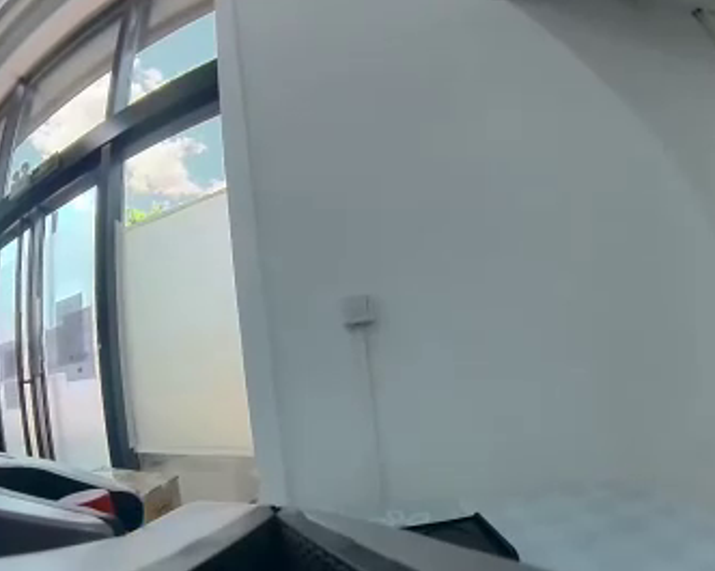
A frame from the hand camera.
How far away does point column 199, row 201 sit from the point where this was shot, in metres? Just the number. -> 1.491
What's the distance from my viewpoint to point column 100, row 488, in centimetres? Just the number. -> 12.0
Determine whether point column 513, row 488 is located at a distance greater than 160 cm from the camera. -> no
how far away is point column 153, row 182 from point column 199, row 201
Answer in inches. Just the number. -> 15.2
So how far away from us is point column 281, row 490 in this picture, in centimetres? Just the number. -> 82.2
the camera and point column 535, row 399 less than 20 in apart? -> no
